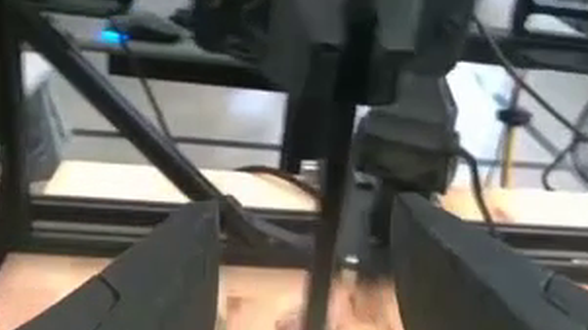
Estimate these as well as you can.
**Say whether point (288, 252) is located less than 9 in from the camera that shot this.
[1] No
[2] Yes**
[1]

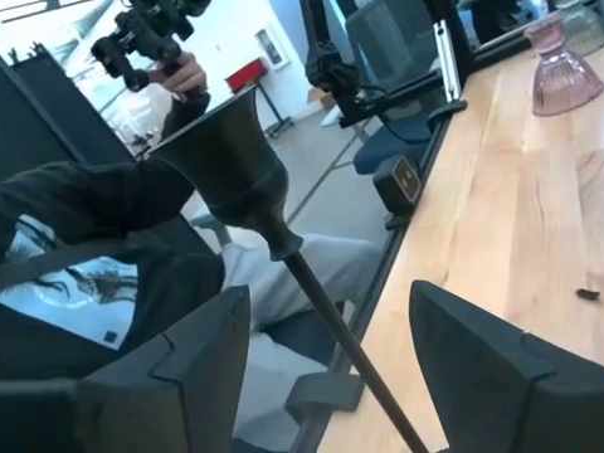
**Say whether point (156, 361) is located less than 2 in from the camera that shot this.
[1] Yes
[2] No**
[2]

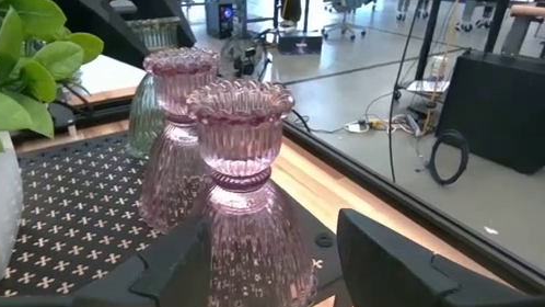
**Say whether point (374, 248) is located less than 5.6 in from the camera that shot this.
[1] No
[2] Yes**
[2]

